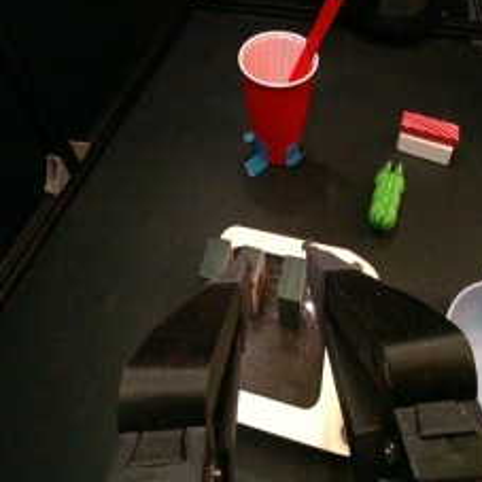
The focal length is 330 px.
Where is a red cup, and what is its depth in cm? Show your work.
Pixel: (279, 107)
Endpoints: (247, 98), (308, 98)
Apparent span = 308 - 247 = 61 px
Physical span ≈ 7.9 cm
Distance = focal length · physical span / apparent span = 330 · 7.9 / 61 = 42.7 cm
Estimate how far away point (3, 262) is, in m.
0.402
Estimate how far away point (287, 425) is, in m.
0.279
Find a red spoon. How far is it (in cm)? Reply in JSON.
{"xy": [306, 54], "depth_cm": 42.3}
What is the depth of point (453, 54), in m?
0.595
